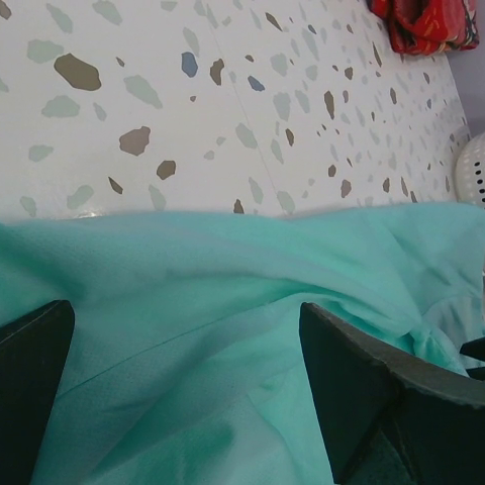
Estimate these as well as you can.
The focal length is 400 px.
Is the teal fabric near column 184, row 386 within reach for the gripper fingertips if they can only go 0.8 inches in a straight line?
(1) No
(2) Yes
1

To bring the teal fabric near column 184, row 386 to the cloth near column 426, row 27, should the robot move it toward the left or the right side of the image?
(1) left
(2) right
2

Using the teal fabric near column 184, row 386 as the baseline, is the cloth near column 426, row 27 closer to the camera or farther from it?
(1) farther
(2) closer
1

